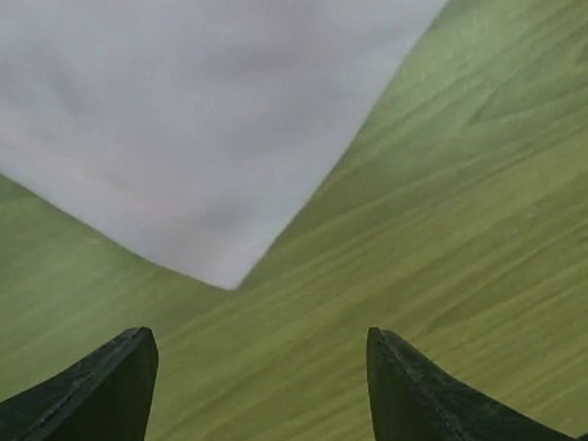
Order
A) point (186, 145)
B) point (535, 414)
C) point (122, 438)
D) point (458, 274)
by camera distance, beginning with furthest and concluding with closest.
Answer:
point (535, 414) → point (458, 274) → point (186, 145) → point (122, 438)

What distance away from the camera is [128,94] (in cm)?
19.5

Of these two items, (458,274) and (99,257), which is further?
(458,274)

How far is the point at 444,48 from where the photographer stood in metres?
0.213

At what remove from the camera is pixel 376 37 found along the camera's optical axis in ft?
0.677

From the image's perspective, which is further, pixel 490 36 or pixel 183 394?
pixel 183 394

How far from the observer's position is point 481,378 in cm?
27.0

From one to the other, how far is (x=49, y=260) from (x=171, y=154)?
0.058m

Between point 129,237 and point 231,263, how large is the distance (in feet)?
0.120

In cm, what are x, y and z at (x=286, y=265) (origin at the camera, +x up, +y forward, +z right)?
(-1.7, 22.9, -0.3)

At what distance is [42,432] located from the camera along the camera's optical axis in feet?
0.264

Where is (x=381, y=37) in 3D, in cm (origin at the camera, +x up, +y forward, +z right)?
(6.1, 20.7, 2.9)

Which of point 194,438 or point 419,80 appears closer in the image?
point 419,80

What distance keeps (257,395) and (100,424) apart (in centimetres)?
15.3

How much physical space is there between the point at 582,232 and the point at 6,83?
225 mm

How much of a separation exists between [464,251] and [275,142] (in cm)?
9.1

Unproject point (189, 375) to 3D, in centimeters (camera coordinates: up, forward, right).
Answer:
(-6.3, 23.7, -4.2)

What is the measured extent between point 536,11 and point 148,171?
0.475 ft

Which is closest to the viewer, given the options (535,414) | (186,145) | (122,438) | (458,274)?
(122,438)

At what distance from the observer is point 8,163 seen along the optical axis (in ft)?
0.635

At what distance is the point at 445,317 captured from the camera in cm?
25.3

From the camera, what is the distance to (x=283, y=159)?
0.702ft

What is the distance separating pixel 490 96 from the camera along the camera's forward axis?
0.730 feet
